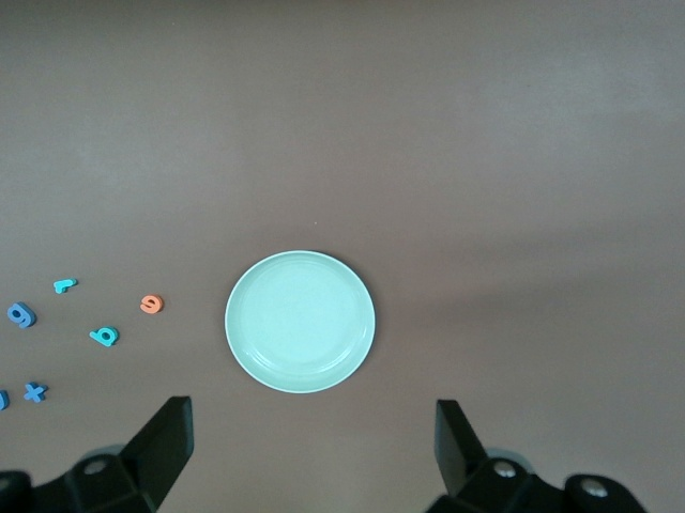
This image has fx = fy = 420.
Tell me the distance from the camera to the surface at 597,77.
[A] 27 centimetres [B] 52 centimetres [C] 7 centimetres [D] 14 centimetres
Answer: [B]
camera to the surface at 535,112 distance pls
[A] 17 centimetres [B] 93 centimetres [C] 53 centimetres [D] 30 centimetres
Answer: [C]
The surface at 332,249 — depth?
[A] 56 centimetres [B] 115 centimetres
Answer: [A]
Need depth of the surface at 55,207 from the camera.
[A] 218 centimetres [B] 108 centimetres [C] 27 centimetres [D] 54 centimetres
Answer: [D]
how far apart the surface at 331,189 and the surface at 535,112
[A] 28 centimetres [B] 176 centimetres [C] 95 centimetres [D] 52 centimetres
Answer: [A]
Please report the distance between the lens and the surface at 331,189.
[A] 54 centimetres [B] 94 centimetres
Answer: [A]
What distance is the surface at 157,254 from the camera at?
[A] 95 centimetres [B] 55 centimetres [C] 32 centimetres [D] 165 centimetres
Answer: [B]
